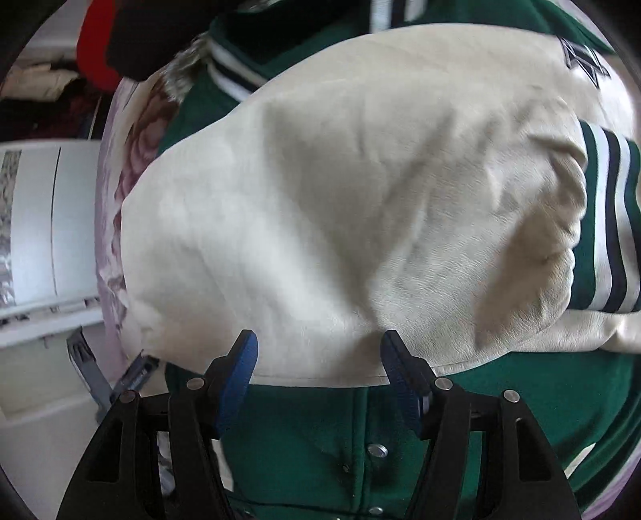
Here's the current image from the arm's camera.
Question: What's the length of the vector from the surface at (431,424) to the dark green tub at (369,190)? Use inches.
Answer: not found

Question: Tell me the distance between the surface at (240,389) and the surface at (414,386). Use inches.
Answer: approximately 2.7 in

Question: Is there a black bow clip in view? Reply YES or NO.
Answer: NO

